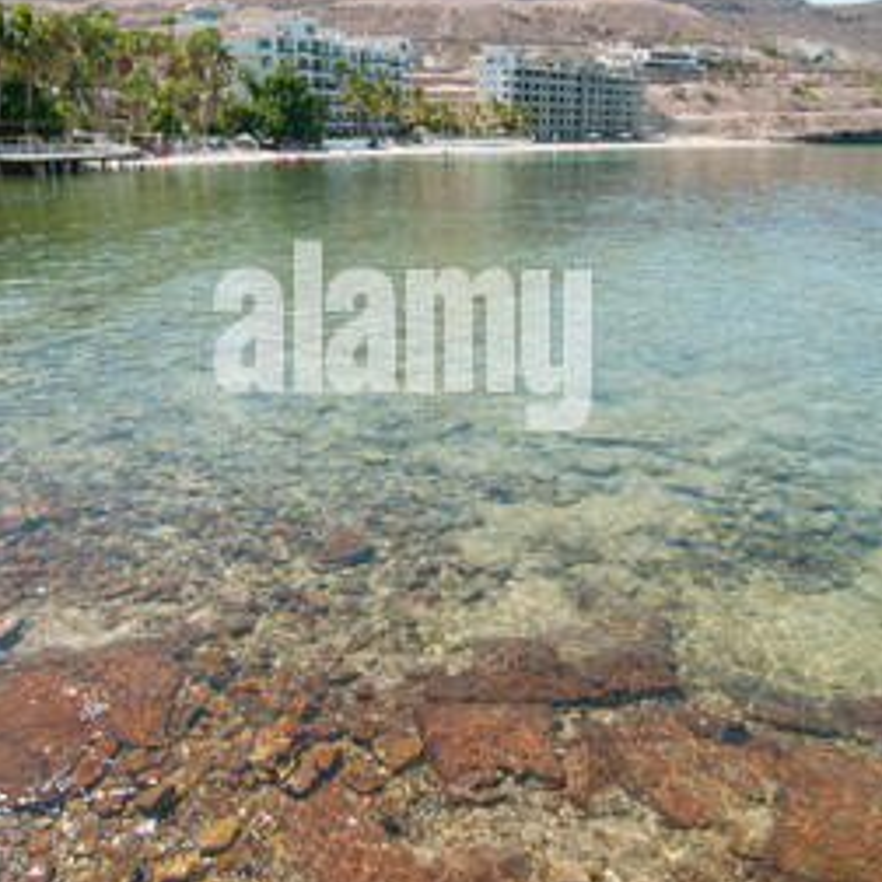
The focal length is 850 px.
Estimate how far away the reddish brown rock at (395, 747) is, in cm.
381.4
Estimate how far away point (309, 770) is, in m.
3.699
